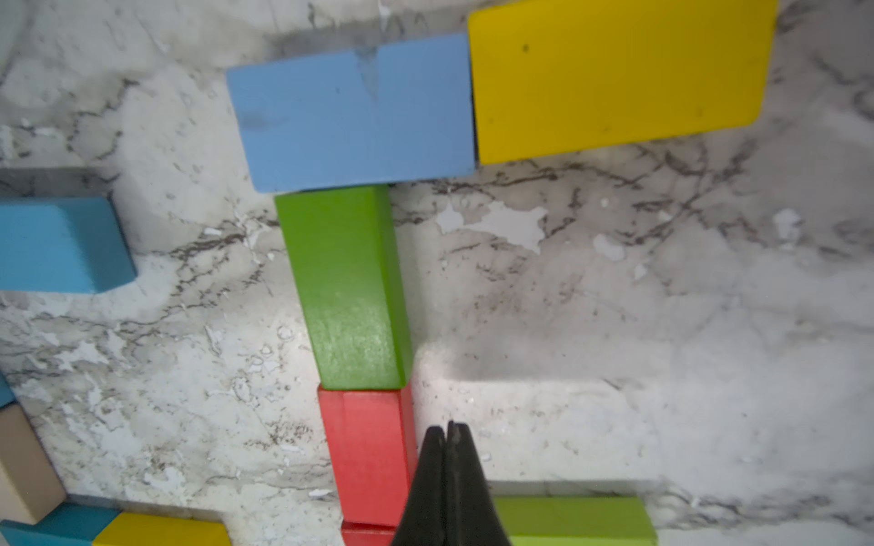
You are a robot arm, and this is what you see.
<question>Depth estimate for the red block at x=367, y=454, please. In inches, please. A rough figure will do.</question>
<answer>Looks like 4 inches.</answer>
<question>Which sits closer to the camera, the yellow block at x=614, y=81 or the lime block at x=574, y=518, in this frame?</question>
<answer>It's the yellow block.</answer>
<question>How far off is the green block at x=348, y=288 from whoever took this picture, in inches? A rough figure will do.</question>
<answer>Around 4 inches.</answer>
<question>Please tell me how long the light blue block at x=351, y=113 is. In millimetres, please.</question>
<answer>I'd guess 60 millimetres.</answer>
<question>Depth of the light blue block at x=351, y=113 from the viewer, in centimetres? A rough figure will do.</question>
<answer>Estimated at 7 centimetres.</answer>
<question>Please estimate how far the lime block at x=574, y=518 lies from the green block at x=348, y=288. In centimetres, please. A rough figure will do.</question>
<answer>It comes to 12 centimetres.</answer>
